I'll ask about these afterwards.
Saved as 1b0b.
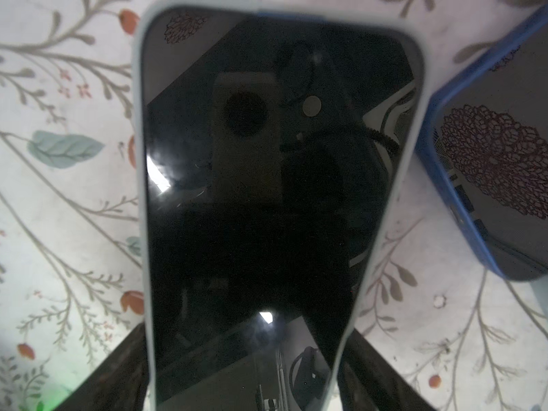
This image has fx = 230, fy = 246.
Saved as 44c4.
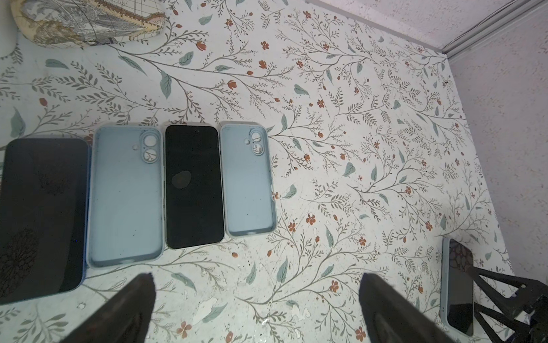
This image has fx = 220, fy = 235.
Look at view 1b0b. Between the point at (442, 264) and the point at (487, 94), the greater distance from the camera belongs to the point at (442, 264).
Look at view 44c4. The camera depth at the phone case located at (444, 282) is 447mm.
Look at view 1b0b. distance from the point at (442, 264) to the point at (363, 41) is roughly 78mm
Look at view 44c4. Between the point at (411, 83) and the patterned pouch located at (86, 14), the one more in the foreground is the patterned pouch located at (86, 14).
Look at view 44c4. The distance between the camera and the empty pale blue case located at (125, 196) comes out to 245mm.
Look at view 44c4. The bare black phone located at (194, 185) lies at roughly 277mm from the camera.
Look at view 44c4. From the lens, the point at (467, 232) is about 525mm away.
